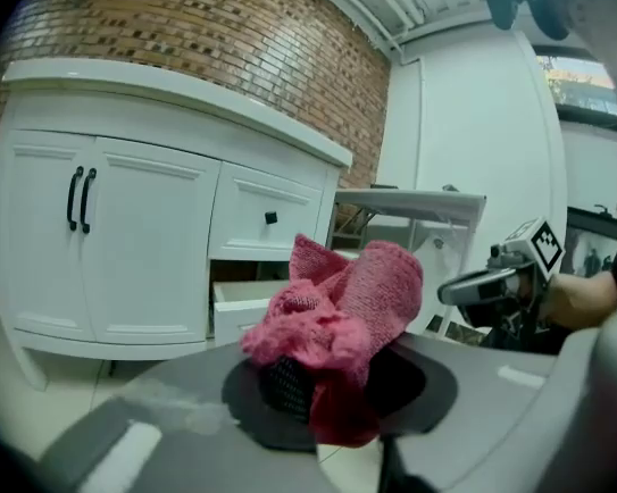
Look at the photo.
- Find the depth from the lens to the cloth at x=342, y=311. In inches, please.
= 2.8
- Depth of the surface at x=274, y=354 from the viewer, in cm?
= 6.8
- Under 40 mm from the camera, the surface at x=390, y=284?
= no
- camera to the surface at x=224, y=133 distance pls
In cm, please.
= 33.7
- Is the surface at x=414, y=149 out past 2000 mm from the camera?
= no
